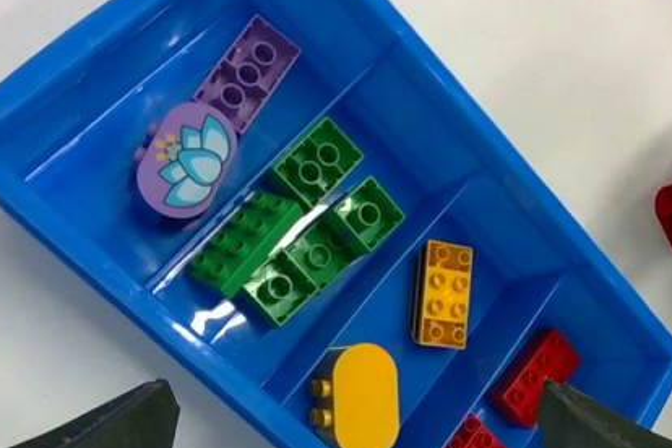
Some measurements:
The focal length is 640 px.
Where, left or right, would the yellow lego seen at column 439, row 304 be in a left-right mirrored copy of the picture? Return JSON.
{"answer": "left"}
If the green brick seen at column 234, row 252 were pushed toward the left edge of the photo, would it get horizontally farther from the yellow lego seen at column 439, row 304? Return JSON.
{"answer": "yes"}
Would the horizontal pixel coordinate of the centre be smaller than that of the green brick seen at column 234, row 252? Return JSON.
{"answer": "no"}
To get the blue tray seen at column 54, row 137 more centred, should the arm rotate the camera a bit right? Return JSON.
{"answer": "no"}
